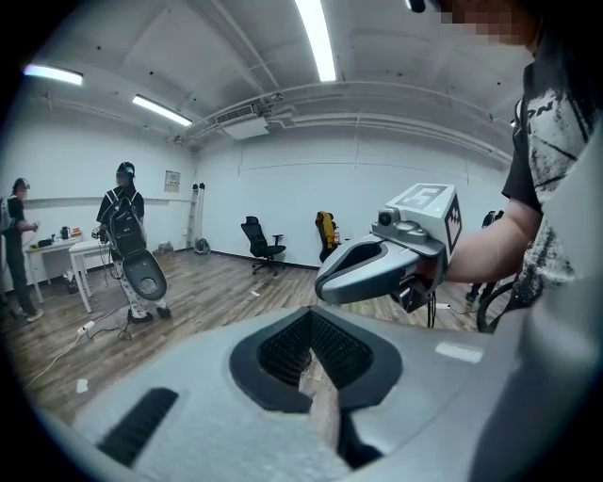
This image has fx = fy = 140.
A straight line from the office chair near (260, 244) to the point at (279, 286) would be 92 centimeters long.
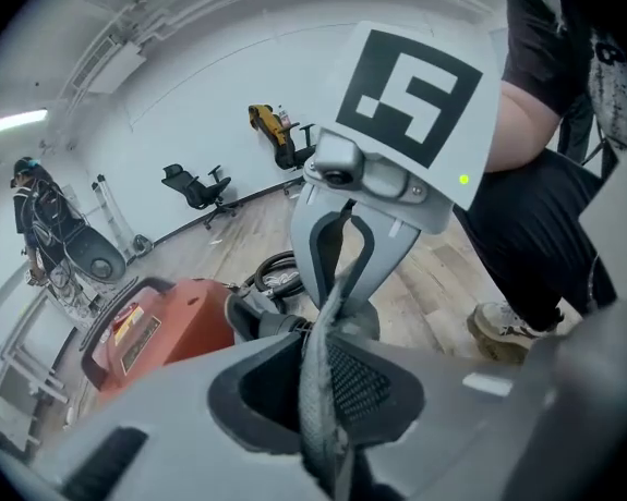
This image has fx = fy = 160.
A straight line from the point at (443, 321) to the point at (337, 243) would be 50 centimeters long.
